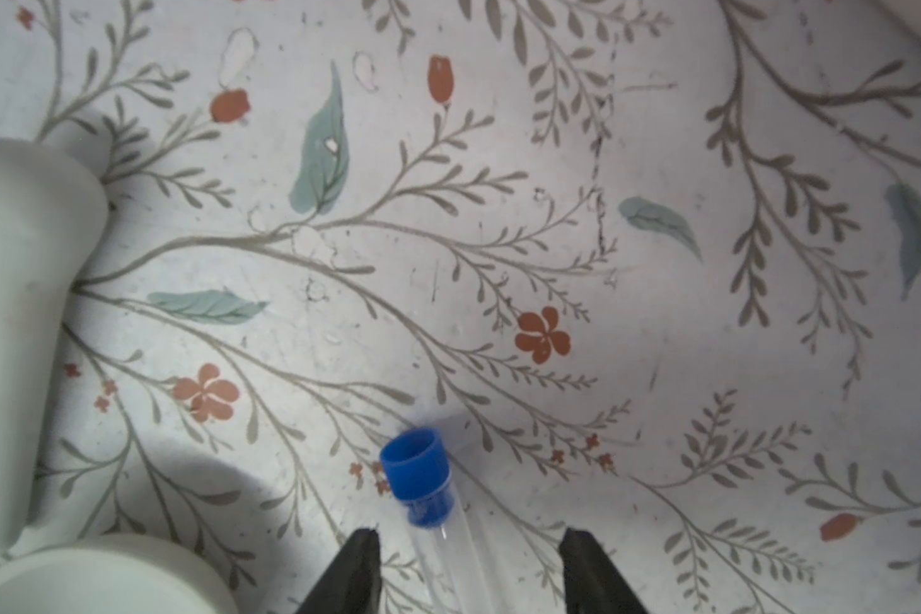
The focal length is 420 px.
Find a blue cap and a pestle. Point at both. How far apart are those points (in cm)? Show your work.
Blue cap: pixel (415, 464), depth ≈ 10.1 cm
Pestle: pixel (28, 202), depth ≈ 8.4 cm
Difference in the image plane ≈ 9.2 cm
Depth difference = 10.1 - 8.4 = 1.7 cm
Straight-line distance = sqrt(difference in the image plane^2 + depth difference^2) = sqrt(9.2^2 + 1.7^2) = 9.4 cm
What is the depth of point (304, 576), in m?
0.12
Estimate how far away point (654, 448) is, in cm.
11.6
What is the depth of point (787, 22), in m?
0.10
